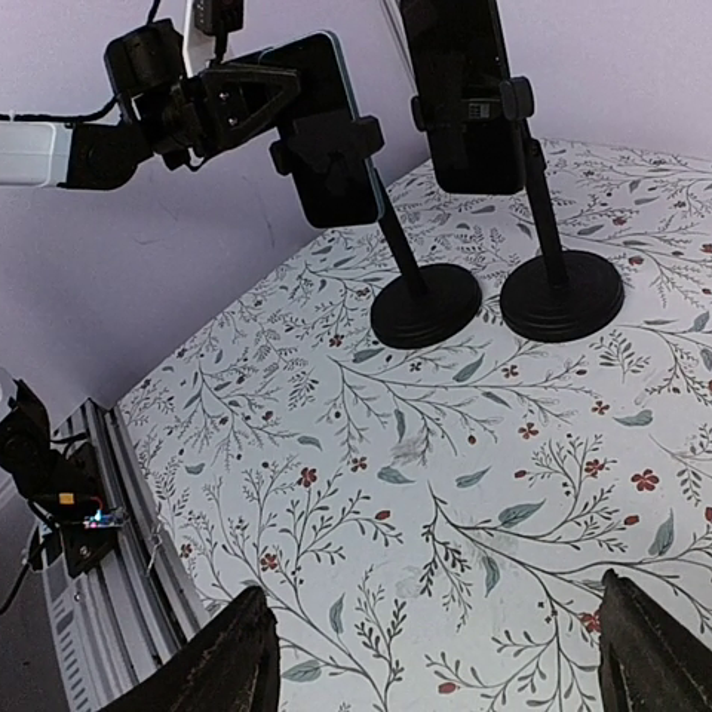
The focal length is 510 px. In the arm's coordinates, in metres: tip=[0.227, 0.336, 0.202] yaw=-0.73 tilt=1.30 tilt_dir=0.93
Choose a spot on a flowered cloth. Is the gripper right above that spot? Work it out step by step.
Flowered cloth: at (436, 653)
Going straight down, the gripper lands at: (554, 710)
Offset right in the image ≈ -0.064 m
Offset up in the image ≈ 0.043 m
Image right, in the arm's axes = (cos(yaw), sin(yaw)) = (cos(-0.73), sin(-0.73)) = (0.745, -0.667)
Image up, in the arm's axes = (-sin(yaw), cos(yaw)) = (0.667, 0.745)
Move = offset right · image right + offset up · image up = -0.064 · (0.745, -0.667) + 0.043 · (0.667, 0.745) = (-0.019, 0.075) m
New position = tip + move = (0.227, 0.336) + (-0.019, 0.075) = (0.208, 0.411) m
Distance to move = √((-0.019)² + 0.075²) = 0.077 m
Lined up (within 0.02 m)? 0.077 ≥ 0.02, so no
